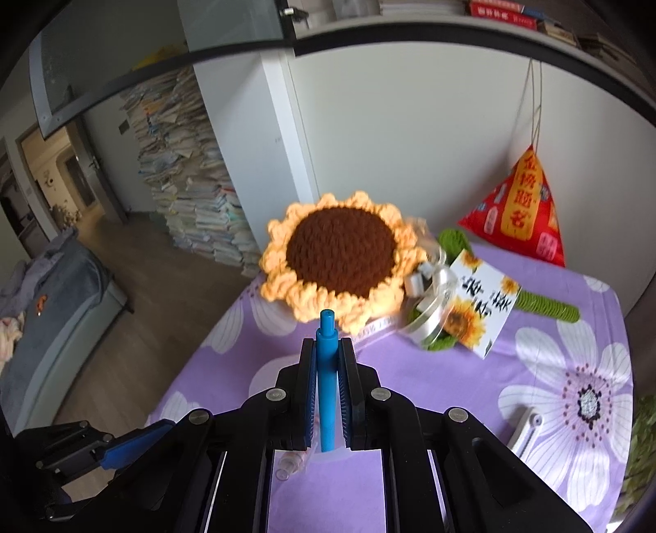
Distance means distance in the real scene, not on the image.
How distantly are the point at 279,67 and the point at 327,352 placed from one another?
1.914 ft

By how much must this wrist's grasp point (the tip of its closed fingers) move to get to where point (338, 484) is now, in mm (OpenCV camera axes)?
(10, 138, 36)

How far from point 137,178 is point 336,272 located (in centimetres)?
252.3

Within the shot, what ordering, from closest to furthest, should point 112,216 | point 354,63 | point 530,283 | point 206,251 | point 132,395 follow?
point 530,283, point 354,63, point 132,395, point 206,251, point 112,216

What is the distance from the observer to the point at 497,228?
351 mm

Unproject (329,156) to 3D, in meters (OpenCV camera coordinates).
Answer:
(0.008, -0.299, 0.558)

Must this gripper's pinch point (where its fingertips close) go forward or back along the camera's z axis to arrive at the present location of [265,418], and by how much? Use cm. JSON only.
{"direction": "back", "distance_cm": 6.3}

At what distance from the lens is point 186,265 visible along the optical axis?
1.329 meters

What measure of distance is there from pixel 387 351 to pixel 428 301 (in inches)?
2.64

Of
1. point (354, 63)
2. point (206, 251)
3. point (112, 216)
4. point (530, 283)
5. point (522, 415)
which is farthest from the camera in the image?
point (112, 216)

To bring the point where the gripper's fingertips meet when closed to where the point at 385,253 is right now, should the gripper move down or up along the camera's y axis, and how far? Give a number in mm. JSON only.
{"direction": "up", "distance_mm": 66}

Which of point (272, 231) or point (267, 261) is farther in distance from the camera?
point (272, 231)

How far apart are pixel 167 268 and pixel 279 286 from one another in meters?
1.427

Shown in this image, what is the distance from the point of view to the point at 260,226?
77.5cm

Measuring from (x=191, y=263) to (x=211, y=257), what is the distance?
0.154 meters

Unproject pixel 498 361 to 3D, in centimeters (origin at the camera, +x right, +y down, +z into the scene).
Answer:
(18.0, 8.5, 20.9)

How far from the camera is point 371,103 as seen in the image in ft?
1.364

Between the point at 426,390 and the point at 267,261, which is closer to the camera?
the point at 426,390

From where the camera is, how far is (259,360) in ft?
0.876

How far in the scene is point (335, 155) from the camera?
1.795ft

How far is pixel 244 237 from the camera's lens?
3.266ft

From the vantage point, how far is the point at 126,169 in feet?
5.731

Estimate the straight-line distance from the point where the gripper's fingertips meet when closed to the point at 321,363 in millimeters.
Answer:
17

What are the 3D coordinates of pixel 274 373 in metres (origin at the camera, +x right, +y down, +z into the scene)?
(-0.055, 0.099, 0.253)

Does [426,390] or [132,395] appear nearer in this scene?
[426,390]

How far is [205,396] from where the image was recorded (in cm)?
24.1

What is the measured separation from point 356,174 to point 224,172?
49.6 centimetres
